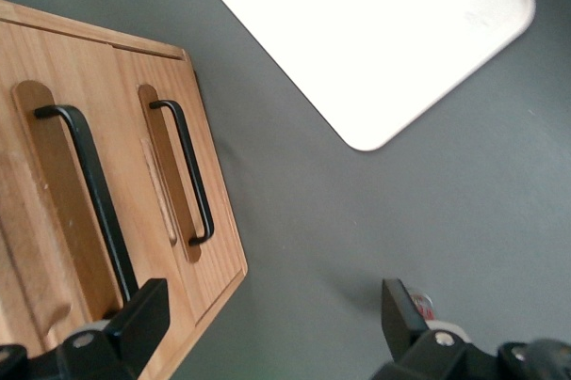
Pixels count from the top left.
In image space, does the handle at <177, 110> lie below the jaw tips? No.
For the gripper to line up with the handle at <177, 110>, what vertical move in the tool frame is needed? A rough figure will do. 3 in up.
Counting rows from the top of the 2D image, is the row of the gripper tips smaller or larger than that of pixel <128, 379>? Smaller.
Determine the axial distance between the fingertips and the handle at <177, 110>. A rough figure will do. 10 in.
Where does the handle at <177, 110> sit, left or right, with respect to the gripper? Left.
